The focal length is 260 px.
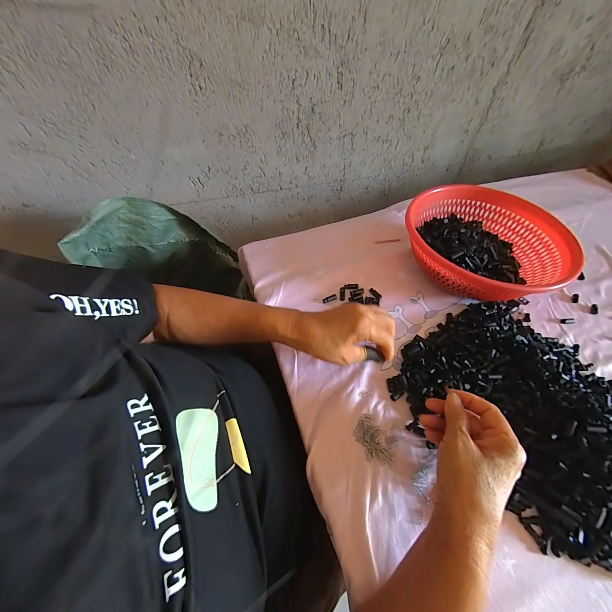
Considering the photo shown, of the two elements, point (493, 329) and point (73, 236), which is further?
point (73, 236)

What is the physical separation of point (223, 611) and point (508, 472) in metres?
0.249

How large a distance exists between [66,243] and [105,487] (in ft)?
1.422

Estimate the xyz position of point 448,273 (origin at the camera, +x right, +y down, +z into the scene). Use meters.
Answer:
(0.215, -0.050, 0.400)

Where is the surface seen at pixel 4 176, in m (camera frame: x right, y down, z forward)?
(-0.612, -0.262, 0.535)

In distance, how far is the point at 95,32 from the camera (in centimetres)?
43.5

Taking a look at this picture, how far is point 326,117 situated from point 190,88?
302 mm

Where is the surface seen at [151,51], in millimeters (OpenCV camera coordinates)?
(-275, -452, 470)

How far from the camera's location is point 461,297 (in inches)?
18.03

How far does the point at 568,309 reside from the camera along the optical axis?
0.451 metres

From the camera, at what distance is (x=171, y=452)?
207mm

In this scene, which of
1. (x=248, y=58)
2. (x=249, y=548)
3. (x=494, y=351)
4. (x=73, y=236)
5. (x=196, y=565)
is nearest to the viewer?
(x=196, y=565)

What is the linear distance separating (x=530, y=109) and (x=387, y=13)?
56.6 cm

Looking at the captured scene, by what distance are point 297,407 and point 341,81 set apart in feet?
2.229

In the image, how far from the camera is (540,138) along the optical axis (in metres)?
0.874

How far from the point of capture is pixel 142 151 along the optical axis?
579mm

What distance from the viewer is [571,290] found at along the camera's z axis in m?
0.476

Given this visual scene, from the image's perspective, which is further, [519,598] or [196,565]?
[519,598]

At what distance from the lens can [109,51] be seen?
1.490 ft

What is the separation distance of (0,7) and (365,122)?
2.182ft

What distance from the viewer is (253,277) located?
1.593 ft

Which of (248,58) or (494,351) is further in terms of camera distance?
(248,58)

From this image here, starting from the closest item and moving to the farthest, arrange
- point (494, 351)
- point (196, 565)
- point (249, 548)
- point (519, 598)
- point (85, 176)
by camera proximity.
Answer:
point (196, 565) < point (249, 548) < point (519, 598) < point (494, 351) < point (85, 176)
